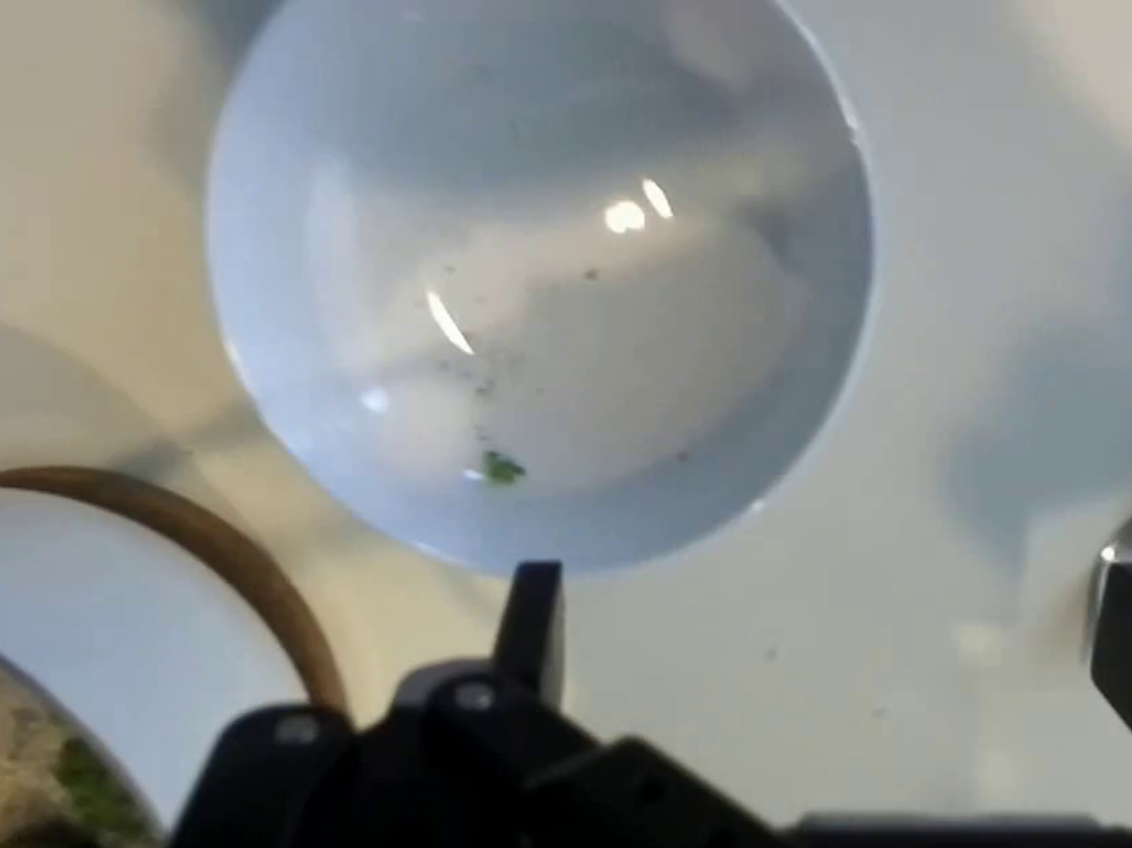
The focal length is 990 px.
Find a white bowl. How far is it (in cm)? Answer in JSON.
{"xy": [541, 224], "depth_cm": 30.7}
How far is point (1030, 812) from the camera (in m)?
0.354
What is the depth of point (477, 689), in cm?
11.5
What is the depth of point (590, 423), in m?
0.318
